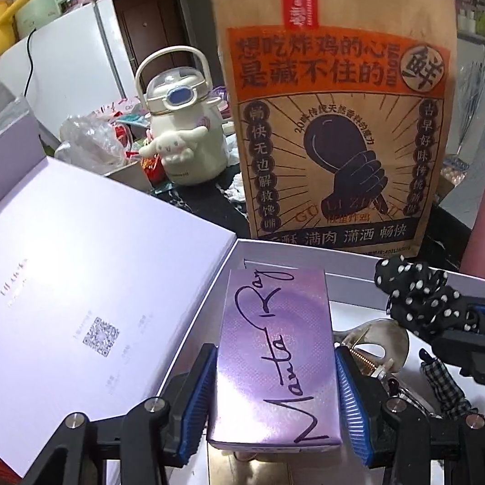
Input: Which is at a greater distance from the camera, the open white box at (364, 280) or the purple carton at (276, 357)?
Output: the open white box
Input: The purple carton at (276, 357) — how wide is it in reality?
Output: ~4.8 cm
